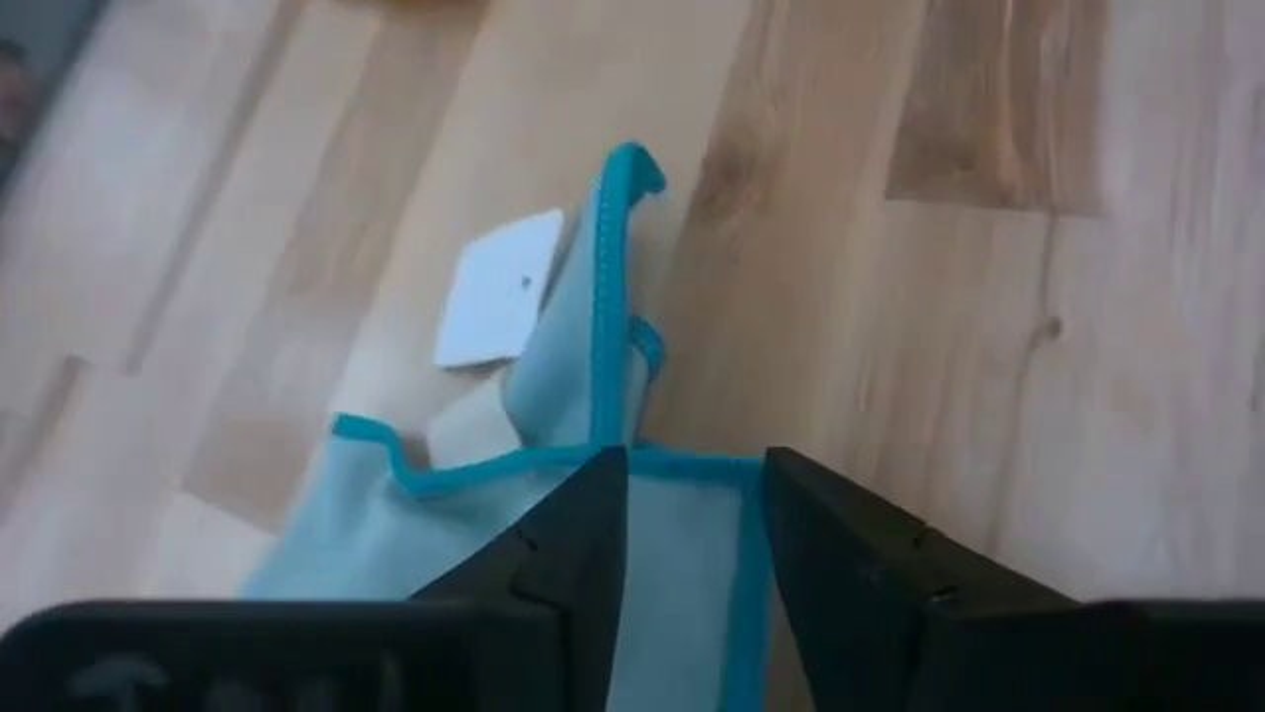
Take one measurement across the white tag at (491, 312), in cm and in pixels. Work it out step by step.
Real size ≈ 4.0 cm
Endpoints: (477, 362), (517, 221)
Apparent size = √((517 - 477)² + (362 - 221)²) = 147 px
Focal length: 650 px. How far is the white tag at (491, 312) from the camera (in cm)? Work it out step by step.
Depth = focal length × real size / apparent size = 650 × 4.0 / 147 = 17.7 cm
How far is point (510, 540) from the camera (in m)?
0.071
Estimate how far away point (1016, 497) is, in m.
0.115
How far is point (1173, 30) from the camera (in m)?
0.130
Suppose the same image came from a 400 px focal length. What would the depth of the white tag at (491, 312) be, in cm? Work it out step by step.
Depth = focal length × real size / apparent size = 400 × 4.0 / 147 = 10.9 cm
